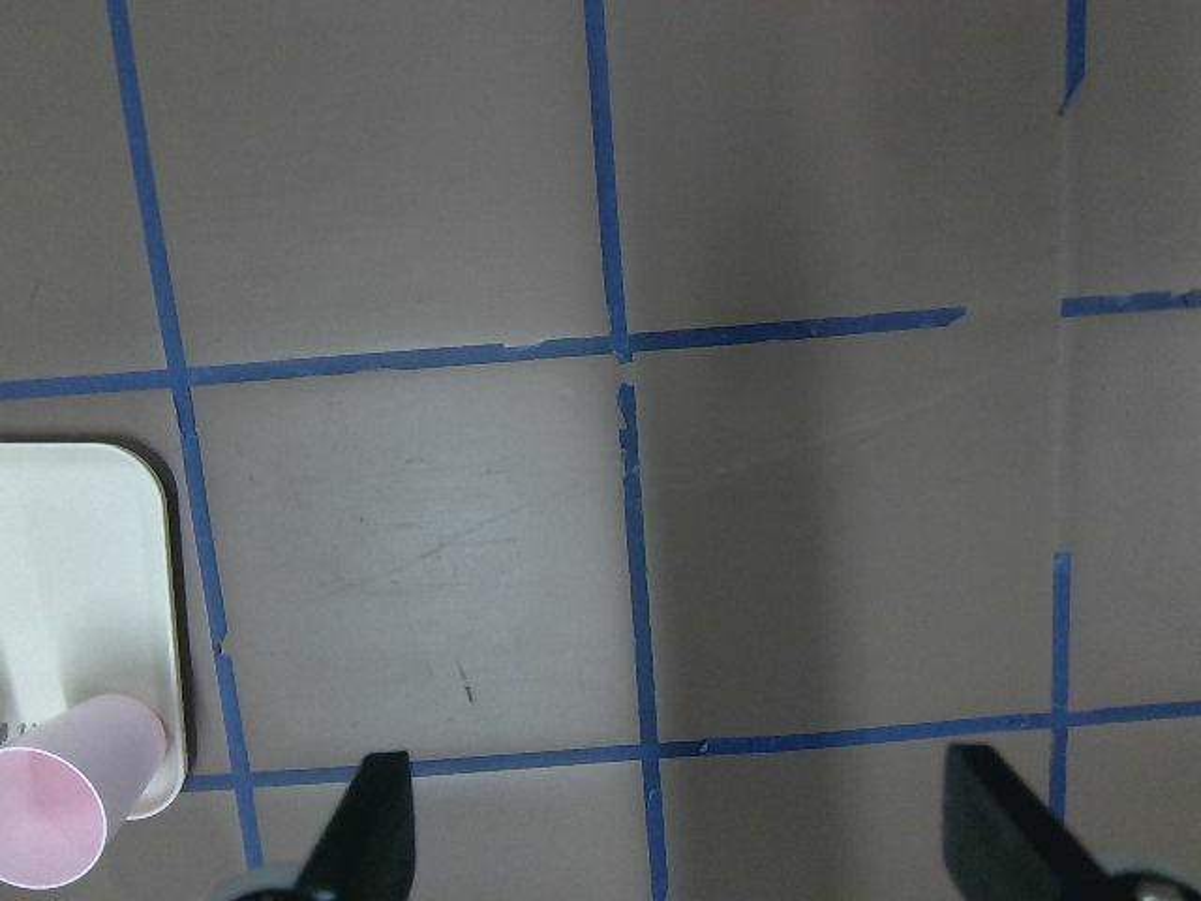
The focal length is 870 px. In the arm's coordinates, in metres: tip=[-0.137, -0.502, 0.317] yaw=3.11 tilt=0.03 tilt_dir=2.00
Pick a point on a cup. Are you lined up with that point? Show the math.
Cup: at (77, 770)
Spot straight below the gripper: (625, 478)
Offset right in the image ~ -0.271 m
Offset up in the image ~ -0.124 m
Image right, in the arm's axes = (cos(yaw), sin(yaw)) = (cos(3.11), sin(3.11)) = (-1.000, 0.032)
Image up, in the arm's axes = (-sin(yaw), cos(yaw)) = (-0.032, -1.000)
Move = offset right * image right + offset up * image up = -0.271 * (-1.000, 0.032) + (-0.124) * (-0.032, -1.000) = (0.275, 0.115) m
Target = tip + move = (-0.137, -0.502) + (0.275, 0.115) = (0.138, -0.387) m
Distance to move = sqrt(0.275**2 + 0.115**2) = 0.298 m
Lined up (within 0.02 m)? 0.298 >= 0.02, so no
